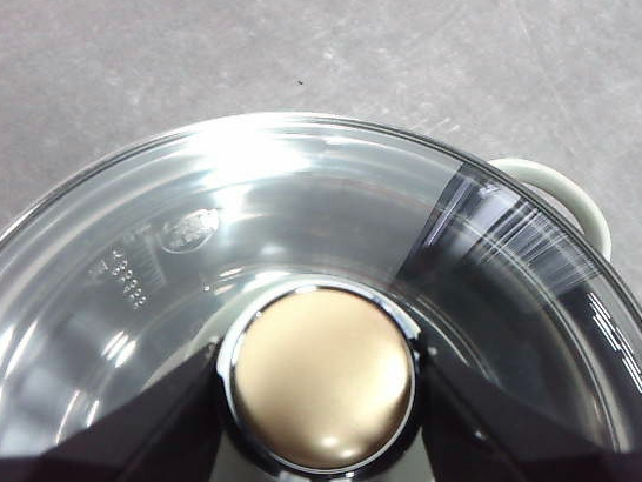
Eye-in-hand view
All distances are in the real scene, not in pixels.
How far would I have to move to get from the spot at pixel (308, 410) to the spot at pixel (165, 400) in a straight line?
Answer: Around 2.8cm
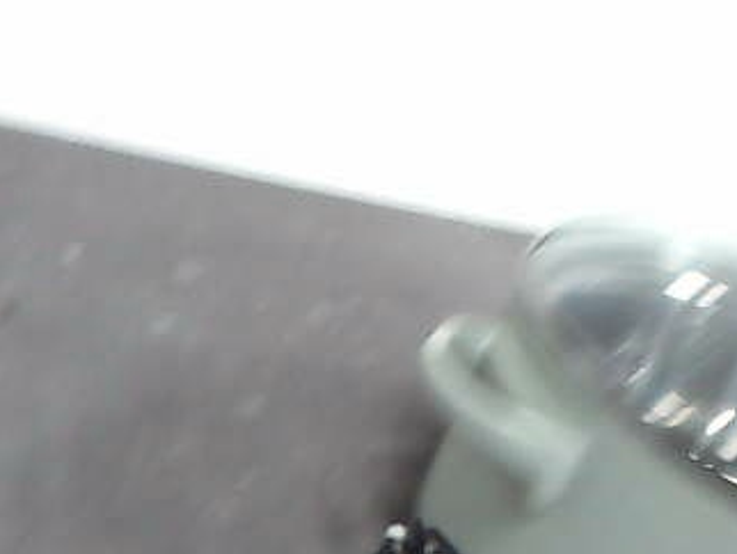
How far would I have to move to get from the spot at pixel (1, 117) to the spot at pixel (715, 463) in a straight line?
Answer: Around 60.3cm
